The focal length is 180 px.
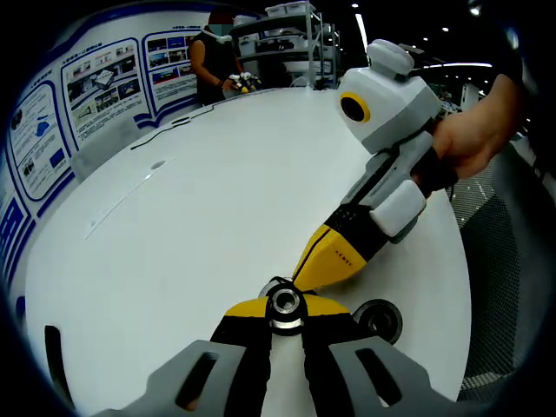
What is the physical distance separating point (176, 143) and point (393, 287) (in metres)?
0.604

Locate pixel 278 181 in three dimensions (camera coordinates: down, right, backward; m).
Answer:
(-0.047, -0.006, -0.266)

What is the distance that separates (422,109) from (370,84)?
3.8 cm

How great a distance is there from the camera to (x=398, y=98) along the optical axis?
8.0 centimetres

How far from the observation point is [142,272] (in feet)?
0.527

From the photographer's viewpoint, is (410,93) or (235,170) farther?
(235,170)

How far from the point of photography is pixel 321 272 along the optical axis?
0.108 m

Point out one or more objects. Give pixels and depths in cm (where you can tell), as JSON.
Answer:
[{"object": "black rubber ring", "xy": [275, 288]}, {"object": "small metal wheel", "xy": [286, 303], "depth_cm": 12.7}]

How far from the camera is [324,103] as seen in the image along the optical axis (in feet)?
2.339

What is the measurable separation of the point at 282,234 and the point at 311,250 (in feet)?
0.235

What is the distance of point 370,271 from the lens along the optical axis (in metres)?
0.152

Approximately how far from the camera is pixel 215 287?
0.151 meters

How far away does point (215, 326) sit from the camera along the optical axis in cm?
12.5

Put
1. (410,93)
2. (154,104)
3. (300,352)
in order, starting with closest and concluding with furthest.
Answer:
(410,93)
(300,352)
(154,104)

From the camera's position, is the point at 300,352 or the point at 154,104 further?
the point at 154,104

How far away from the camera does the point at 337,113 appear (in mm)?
567

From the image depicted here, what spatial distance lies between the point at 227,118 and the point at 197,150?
0.299m

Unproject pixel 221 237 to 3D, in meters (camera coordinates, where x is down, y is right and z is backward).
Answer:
(0.027, -0.068, -0.195)
